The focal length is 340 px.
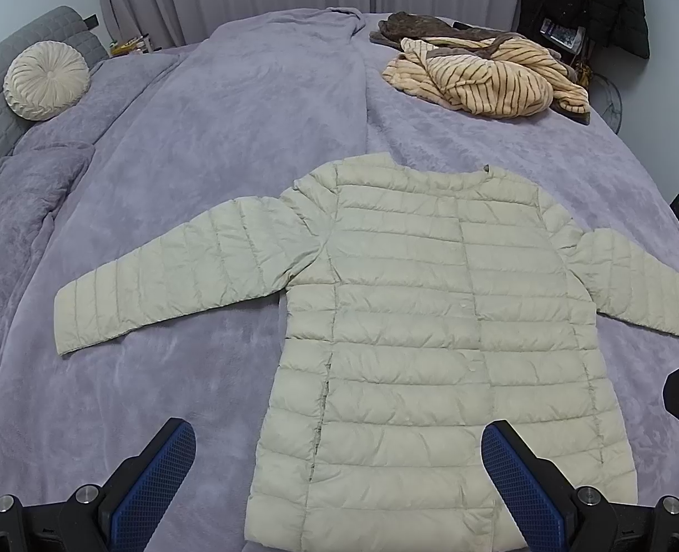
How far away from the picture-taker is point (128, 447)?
321mm

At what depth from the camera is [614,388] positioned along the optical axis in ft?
1.135

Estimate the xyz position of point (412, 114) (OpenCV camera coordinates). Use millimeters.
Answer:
(157, -357, 685)

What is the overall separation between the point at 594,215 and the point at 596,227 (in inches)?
1.26

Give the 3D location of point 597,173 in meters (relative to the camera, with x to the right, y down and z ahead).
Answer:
(0.560, -0.247, 0.576)

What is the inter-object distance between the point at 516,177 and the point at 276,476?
0.574 m

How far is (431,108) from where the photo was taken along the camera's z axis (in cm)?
71.6

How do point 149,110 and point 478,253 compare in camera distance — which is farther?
point 149,110

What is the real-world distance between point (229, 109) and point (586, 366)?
2.730 feet

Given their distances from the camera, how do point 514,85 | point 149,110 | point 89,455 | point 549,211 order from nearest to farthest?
point 89,455 < point 549,211 < point 514,85 < point 149,110

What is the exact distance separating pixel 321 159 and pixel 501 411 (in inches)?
19.00

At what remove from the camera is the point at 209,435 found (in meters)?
0.342

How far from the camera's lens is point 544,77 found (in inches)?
27.64

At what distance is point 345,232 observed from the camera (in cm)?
47.6

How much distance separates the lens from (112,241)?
0.517 meters

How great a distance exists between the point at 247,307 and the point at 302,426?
18.2cm

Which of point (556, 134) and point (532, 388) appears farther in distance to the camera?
point (556, 134)

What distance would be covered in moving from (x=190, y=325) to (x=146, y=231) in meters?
0.221

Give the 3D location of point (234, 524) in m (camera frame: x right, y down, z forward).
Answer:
(-0.113, 0.258, 0.281)

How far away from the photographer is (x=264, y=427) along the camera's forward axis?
310 mm

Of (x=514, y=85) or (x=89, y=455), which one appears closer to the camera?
(x=89, y=455)

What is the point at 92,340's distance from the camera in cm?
40.6

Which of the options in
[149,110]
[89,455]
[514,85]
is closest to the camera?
[89,455]
